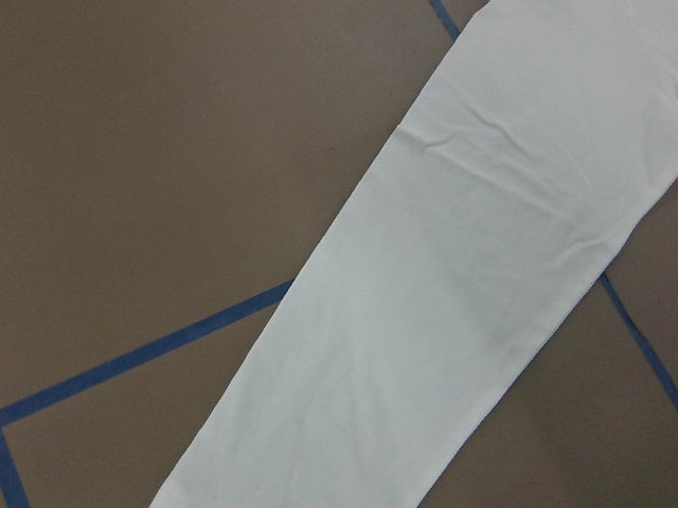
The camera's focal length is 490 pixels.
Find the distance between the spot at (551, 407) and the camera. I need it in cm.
About 32.9 cm.

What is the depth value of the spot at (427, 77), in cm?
That's 38.1 cm.

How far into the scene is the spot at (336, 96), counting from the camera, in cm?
The camera is 36.2 cm from the spot at (336, 96).

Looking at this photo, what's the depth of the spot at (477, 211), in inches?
Maybe 14.1 in.

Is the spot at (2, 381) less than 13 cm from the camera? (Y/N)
N.

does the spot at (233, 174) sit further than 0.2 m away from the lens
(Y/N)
Y.

